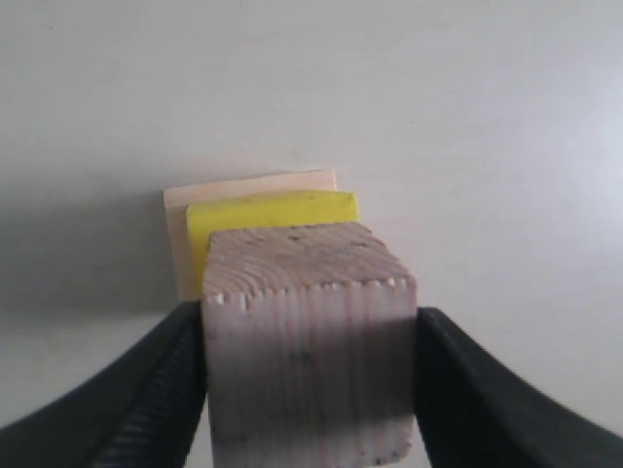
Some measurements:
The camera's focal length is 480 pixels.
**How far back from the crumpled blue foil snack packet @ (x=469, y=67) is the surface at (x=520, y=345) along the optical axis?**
Not in this picture

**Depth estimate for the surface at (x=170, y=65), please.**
286 mm

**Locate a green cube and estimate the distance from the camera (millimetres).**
Can't see any green cube

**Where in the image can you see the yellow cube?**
(x=274, y=212)

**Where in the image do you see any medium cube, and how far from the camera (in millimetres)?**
(x=307, y=341), 95 mm

